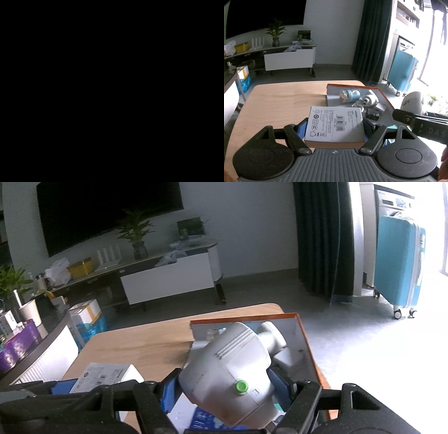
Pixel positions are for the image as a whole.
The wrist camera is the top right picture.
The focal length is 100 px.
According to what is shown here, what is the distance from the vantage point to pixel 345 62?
168.3 centimetres

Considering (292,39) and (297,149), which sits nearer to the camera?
(297,149)

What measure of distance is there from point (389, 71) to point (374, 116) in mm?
1475

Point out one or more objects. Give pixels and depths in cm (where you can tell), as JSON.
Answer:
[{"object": "orange-rimmed tray", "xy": [385, 96]}, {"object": "white carton", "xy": [336, 123], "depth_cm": 13.6}, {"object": "counter", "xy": [279, 101], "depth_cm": 32.7}]

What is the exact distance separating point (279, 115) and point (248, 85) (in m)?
1.101

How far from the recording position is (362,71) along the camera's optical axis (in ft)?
4.596

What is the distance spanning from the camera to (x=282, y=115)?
0.275 metres

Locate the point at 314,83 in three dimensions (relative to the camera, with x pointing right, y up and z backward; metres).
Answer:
(-0.095, 0.059, -0.461)

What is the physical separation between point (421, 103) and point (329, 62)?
1.599m

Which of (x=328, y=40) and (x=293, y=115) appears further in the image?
(x=328, y=40)

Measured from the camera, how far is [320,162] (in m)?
0.050

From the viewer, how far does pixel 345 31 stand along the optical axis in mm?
1361

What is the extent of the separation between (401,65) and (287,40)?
1608 millimetres

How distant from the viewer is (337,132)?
126 millimetres

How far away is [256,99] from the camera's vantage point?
307mm

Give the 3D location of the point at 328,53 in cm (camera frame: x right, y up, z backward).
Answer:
(-10.4, 66.3, -152.8)

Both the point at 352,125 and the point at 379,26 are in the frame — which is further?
the point at 379,26

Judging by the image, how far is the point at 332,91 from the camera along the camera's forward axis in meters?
0.395
